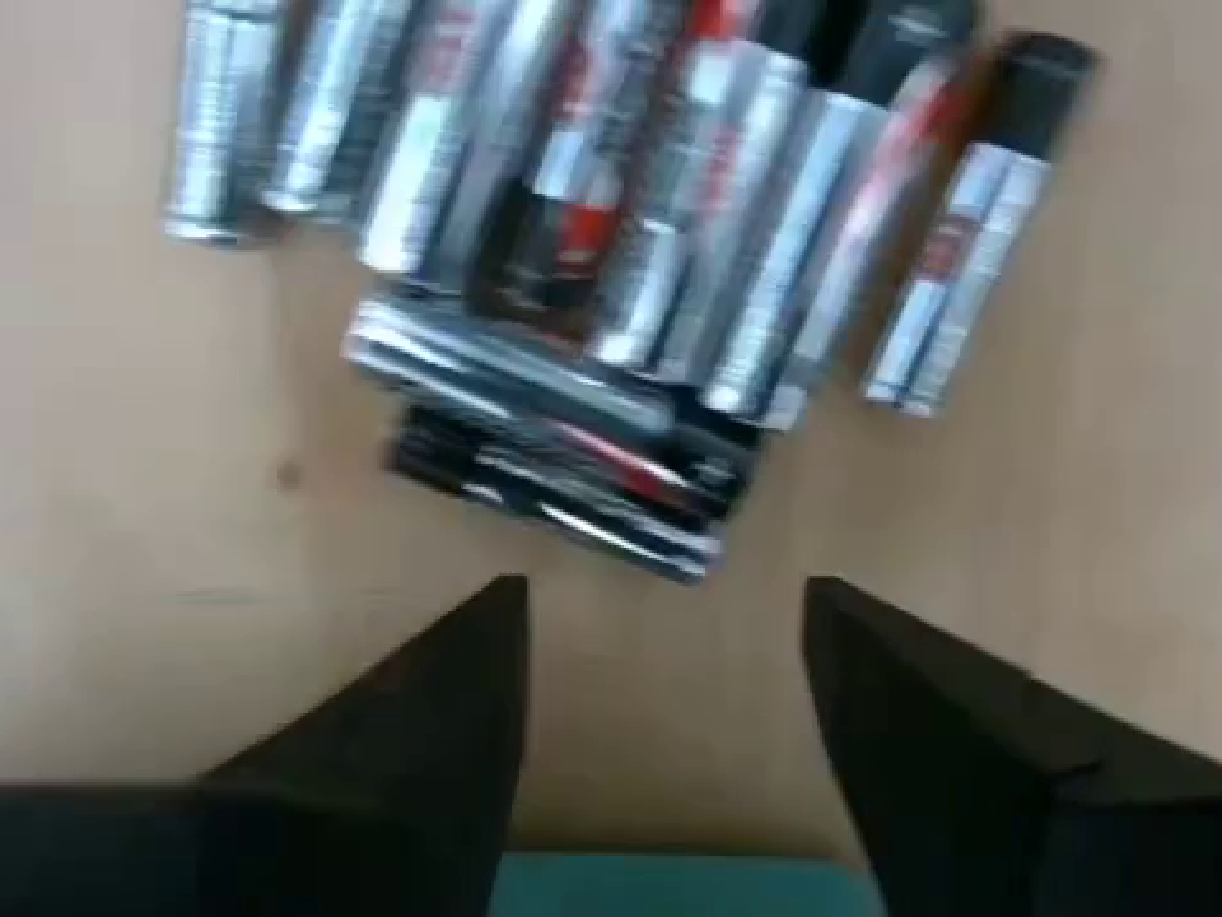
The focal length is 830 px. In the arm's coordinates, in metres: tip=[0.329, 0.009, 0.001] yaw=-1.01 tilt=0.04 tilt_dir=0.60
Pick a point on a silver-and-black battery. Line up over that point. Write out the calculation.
Silver-and-black battery: pixel (1047, 64)
Spot straight below the gripper: (682, 587)
Offset right in the image ≈ 0.037 m
Offset up in the image ≈ 0.065 m
Image right, in the arm's axes = (cos(yaw), sin(yaw)) = (cos(-1.01), sin(-1.01)) = (0.532, -0.847)
Image up, in the arm's axes = (-sin(yaw), cos(yaw)) = (0.847, 0.532)
Move = offset right × image right + offset up × image up = 0.037 × (0.532, -0.847) + 0.065 × (0.847, 0.532) = (0.075, 0.003) m
New position = tip + move = (0.329, 0.009) + (0.075, 0.003) = (0.404, 0.012) m
Length of the move = √(0.075² + 0.003²) = 0.075 m
Lined up already (within 0.02 m)? 0.075 ≥ 0.02, so no
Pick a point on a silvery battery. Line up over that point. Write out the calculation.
Silvery battery: pixel (215, 166)
Spot straight below the gripper: (682, 587)
Offset right in the image ≈ -0.054 m
Offset up in the image ≈ 0.055 m
Image right, in the arm's axes = (cos(yaw), sin(yaw)) = (cos(-1.01), sin(-1.01)) = (0.532, -0.847)
Image up, in the arm's axes = (-sin(yaw), cos(yaw)) = (0.847, 0.532)
Move = offset right × image right + offset up × image up = -0.054 × (0.532, -0.847) + 0.055 × (0.847, 0.532) = (0.018, 0.075) m
New position = tip + move = (0.329, 0.009) + (0.018, 0.075) = (0.347, 0.084) m
Length of the move = √(0.018² + 0.075²) = 0.077 m
Lined up already (within 0.02 m)? 0.077 ≥ 0.02, so no
